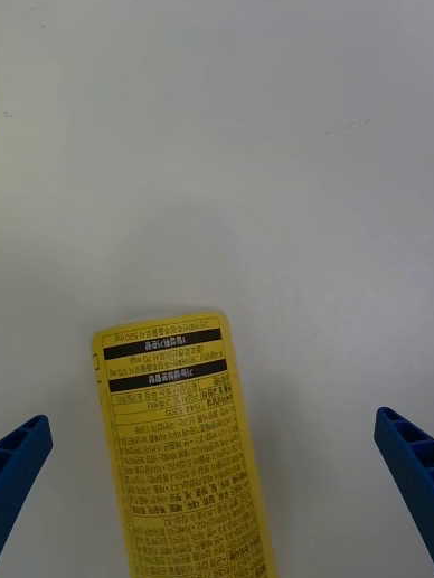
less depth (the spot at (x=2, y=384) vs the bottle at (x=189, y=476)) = bottle at (x=189, y=476)
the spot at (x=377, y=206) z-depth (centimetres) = 22.6
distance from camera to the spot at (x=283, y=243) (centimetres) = 23.2
